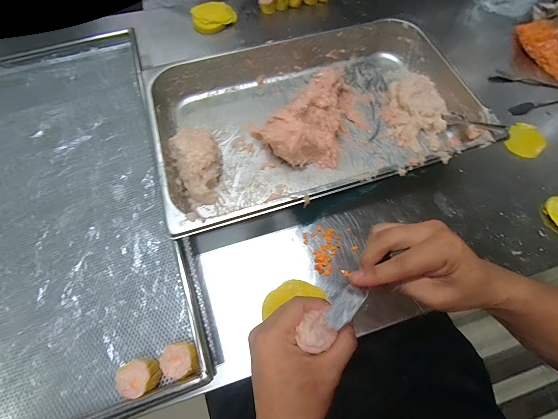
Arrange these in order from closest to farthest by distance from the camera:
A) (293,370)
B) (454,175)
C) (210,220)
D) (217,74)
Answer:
(293,370)
(210,220)
(454,175)
(217,74)

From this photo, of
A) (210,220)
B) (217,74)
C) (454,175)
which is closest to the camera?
(210,220)

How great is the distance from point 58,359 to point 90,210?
0.199 m

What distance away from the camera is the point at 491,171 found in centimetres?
46.1

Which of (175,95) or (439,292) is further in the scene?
(175,95)

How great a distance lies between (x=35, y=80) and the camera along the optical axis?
1.601 feet

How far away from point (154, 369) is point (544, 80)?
0.891 metres

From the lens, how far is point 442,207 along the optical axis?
439mm

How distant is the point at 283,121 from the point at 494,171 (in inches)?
14.71

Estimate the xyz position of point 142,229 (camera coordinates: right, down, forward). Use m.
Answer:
(-0.198, 0.030, 0.387)

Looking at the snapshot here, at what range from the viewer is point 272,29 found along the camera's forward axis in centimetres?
62.8

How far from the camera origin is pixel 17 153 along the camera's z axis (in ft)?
1.458

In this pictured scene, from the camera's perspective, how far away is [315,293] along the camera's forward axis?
0.373 m

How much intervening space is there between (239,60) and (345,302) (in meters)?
0.465

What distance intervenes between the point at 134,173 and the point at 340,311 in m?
0.369

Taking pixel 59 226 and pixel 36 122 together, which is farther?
pixel 36 122

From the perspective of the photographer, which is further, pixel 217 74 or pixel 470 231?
pixel 217 74

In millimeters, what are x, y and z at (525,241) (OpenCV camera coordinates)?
(386, 50, 418)

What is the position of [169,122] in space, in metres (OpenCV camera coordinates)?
(-0.200, -0.160, 0.490)

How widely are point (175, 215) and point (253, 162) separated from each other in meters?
0.169

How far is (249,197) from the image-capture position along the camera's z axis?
1.437ft

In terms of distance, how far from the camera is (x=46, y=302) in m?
0.357

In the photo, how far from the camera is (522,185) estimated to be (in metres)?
0.454
